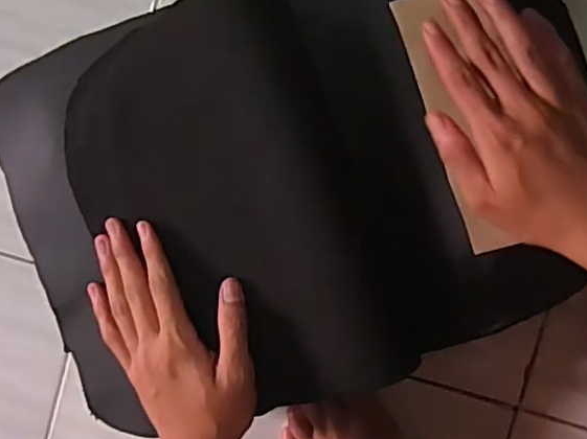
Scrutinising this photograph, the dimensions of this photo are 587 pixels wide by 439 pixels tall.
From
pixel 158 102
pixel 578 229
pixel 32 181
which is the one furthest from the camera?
pixel 32 181

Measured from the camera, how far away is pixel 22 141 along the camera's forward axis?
18.81 inches

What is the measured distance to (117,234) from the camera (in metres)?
0.459

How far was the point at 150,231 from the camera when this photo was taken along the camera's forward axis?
44.9 centimetres

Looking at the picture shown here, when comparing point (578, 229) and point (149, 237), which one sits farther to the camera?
point (149, 237)

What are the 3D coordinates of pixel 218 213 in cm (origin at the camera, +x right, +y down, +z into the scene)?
(-5.4, -0.5, 44.9)

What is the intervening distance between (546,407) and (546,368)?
0.108ft

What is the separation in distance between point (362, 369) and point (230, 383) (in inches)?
3.91

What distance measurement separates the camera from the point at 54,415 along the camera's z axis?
59.9 centimetres

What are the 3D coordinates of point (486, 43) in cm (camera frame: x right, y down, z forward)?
(12.2, -11.2, 38.8)

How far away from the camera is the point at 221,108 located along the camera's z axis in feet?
1.441

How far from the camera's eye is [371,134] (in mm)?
464

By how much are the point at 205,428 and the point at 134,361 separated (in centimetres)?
7.2

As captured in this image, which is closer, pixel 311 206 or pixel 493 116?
pixel 493 116

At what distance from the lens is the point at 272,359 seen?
0.463 metres

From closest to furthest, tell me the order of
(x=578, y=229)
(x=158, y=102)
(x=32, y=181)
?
(x=578, y=229) → (x=158, y=102) → (x=32, y=181)

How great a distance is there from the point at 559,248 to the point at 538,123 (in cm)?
7.8

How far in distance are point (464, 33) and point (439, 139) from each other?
0.228 ft

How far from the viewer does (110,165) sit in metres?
0.452

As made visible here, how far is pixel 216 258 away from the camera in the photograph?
1.472 feet

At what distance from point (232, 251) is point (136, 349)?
9.8 cm

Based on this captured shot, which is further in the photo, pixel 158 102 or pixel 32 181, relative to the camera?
pixel 32 181

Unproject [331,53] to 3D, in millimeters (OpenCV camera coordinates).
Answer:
(28, -124, 460)
